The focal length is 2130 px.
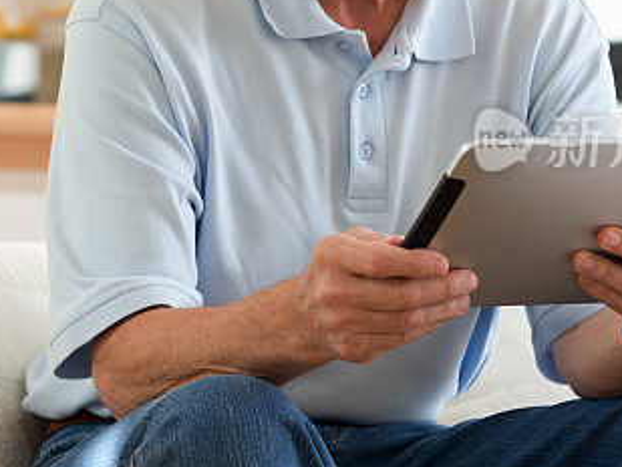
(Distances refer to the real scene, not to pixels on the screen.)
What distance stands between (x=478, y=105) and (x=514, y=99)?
4 cm

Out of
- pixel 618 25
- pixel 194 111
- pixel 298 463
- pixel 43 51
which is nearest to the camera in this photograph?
pixel 298 463

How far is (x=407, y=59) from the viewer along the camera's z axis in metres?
1.96

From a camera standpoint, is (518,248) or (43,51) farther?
(43,51)

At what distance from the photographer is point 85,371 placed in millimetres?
1806

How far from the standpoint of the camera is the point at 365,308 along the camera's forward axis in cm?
161

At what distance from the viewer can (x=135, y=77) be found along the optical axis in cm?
184

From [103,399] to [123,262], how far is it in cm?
12

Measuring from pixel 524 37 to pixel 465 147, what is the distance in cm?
56

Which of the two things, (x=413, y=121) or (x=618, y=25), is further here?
(x=618, y=25)

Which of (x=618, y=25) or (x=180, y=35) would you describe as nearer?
(x=180, y=35)

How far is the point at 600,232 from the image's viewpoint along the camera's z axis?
1695 millimetres

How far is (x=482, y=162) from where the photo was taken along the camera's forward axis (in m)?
1.52

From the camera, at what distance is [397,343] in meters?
1.66

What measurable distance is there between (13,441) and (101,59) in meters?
0.38

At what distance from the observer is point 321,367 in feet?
6.20

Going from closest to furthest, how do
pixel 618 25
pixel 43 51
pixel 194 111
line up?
pixel 194 111
pixel 618 25
pixel 43 51

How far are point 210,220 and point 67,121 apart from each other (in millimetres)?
152

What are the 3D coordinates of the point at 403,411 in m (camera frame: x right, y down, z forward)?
(0.08, 0.16, 1.97)

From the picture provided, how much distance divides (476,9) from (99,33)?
38 cm

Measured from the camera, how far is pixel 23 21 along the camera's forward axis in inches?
225

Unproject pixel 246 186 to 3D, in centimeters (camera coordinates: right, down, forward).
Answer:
(-6, -4, 187)

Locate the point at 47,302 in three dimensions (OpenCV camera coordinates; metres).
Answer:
(-0.26, 0.07, 2.10)
